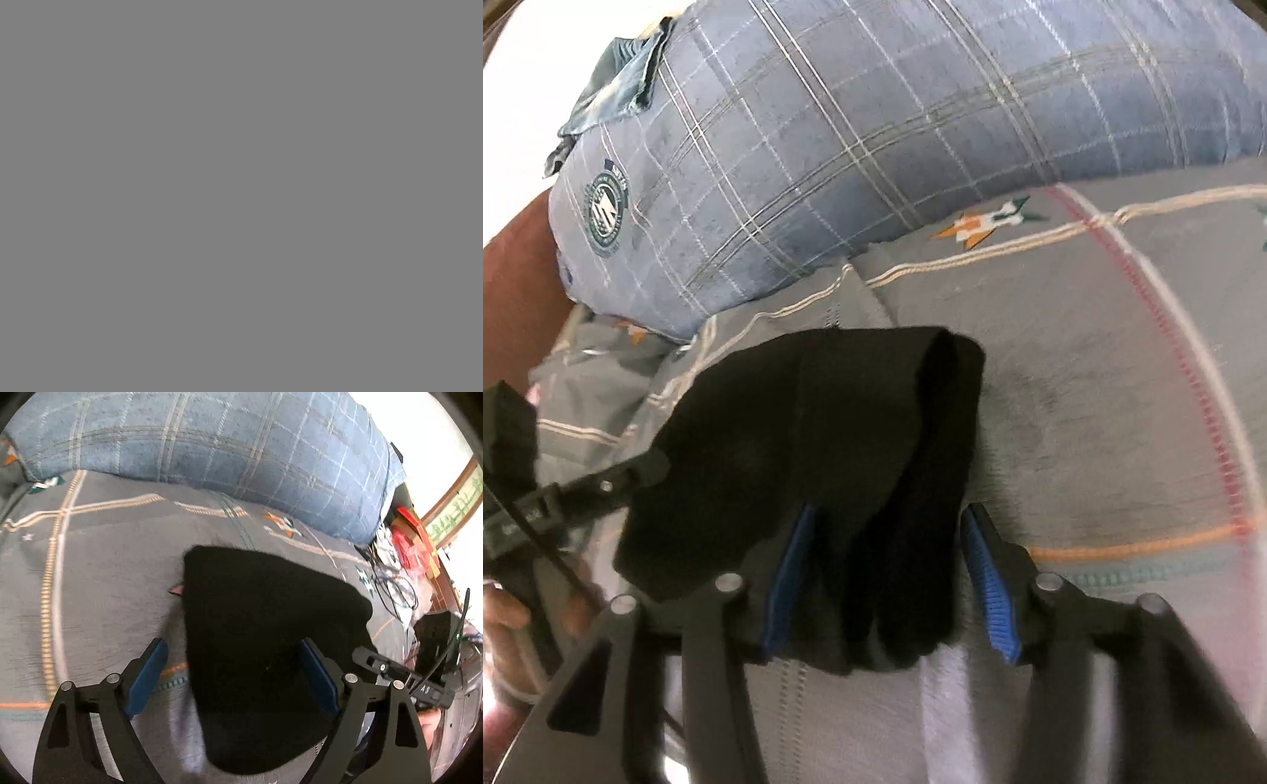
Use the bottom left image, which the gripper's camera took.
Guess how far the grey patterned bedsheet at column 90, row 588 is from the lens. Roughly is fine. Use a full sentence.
The distance from the camera to the grey patterned bedsheet at column 90, row 588 is 0.12 meters.
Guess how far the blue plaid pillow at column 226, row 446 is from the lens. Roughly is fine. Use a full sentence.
The distance from the camera to the blue plaid pillow at column 226, row 446 is 0.25 meters.
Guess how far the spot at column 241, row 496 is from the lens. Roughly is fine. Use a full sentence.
The distance from the camera to the spot at column 241, row 496 is 0.35 meters.
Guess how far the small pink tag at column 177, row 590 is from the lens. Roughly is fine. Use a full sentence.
The distance from the camera to the small pink tag at column 177, row 590 is 0.15 meters.
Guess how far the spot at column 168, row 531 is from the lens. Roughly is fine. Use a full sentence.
The distance from the camera to the spot at column 168, row 531 is 0.19 meters.
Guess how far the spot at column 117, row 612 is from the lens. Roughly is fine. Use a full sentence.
The distance from the camera to the spot at column 117, row 612 is 0.12 meters.
